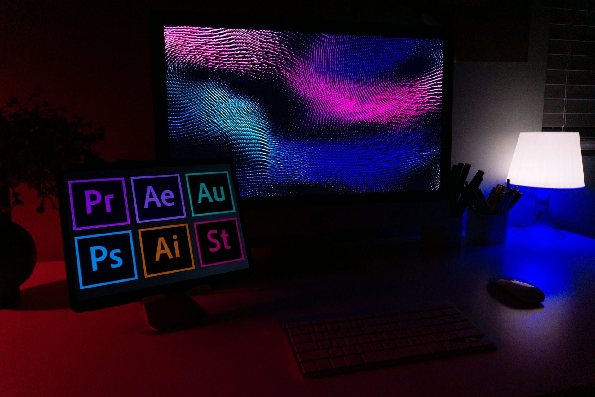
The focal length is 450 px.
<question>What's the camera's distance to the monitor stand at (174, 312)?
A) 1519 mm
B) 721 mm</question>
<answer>B)</answer>
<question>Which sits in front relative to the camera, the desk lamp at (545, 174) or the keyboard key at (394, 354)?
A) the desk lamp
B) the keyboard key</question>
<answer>B)</answer>
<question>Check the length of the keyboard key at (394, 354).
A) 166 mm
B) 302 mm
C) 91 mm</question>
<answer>C)</answer>
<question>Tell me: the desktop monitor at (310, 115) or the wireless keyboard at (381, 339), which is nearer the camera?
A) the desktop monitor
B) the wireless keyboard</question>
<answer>B)</answer>
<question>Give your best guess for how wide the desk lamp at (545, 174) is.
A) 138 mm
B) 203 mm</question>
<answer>B)</answer>
